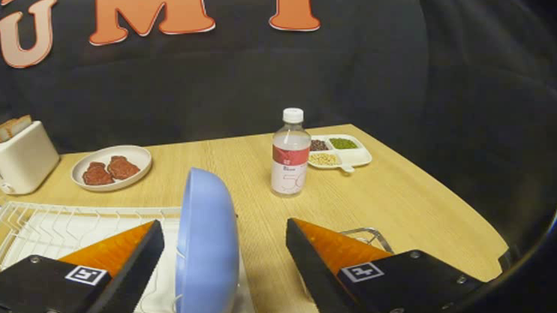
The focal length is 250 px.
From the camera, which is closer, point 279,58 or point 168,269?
point 168,269

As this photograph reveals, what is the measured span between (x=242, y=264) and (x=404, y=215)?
0.285 metres

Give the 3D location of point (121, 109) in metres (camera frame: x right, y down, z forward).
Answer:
(-0.410, -0.140, 0.542)

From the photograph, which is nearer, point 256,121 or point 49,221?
point 49,221

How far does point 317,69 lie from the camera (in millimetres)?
640

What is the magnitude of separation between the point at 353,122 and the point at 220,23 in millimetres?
524

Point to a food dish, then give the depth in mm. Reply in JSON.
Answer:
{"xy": [111, 168], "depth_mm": 461}

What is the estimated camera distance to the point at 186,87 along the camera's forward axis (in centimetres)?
56.5

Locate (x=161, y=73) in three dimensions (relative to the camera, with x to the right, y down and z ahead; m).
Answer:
(-0.281, -0.237, 0.526)

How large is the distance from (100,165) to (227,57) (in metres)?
0.438

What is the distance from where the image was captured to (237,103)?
0.628 m

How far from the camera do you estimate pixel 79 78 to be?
17.87 inches

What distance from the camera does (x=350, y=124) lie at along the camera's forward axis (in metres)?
0.770

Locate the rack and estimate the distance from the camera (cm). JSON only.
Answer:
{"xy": [31, 224], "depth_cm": 25.9}

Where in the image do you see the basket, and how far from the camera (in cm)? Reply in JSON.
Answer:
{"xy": [368, 234], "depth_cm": 33.6}

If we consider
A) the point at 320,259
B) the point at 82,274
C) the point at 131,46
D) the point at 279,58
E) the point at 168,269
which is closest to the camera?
the point at 82,274

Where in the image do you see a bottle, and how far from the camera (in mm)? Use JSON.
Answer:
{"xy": [290, 156], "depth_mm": 382}

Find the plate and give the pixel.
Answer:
(206,251)

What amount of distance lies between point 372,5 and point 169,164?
0.774 metres

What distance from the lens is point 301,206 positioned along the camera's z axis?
1.344 feet

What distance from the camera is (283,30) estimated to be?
553 mm

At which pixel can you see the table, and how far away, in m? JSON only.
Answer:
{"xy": [405, 206], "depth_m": 0.404}

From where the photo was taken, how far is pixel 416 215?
378mm
